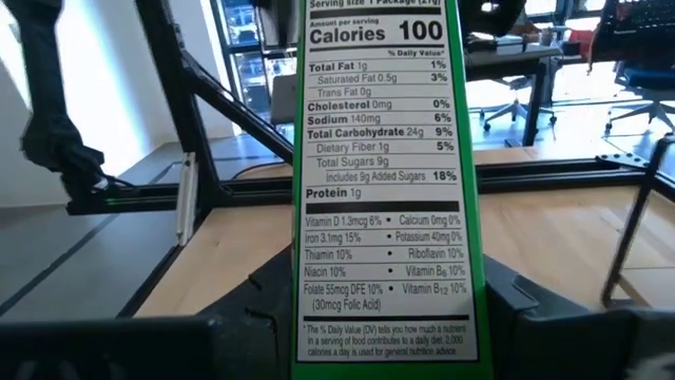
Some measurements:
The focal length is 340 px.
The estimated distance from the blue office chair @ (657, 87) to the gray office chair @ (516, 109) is 102.1 centimetres.
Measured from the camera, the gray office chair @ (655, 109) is 289.8 centimetres away.
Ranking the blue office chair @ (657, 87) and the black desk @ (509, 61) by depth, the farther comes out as the blue office chair.
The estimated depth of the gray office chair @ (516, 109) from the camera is 312.0 centimetres.
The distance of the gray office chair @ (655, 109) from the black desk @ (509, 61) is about 301.5 centimetres.
